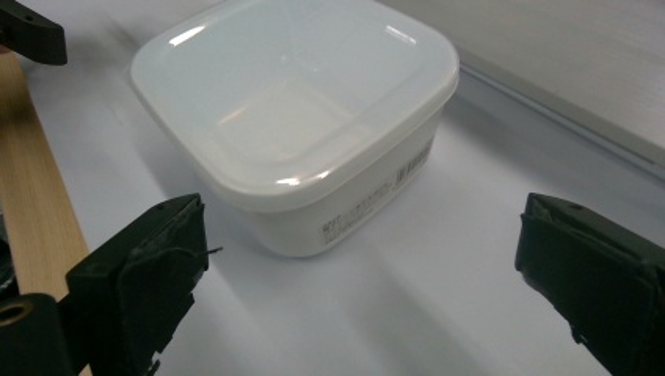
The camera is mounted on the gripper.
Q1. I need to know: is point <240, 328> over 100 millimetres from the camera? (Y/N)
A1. Y

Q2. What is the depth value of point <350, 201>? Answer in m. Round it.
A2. 0.14

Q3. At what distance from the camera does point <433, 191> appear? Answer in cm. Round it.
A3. 18

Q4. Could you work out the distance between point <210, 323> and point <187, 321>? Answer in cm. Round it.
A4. 1

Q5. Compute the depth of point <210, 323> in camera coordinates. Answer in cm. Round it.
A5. 15

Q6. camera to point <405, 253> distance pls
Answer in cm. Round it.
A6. 16

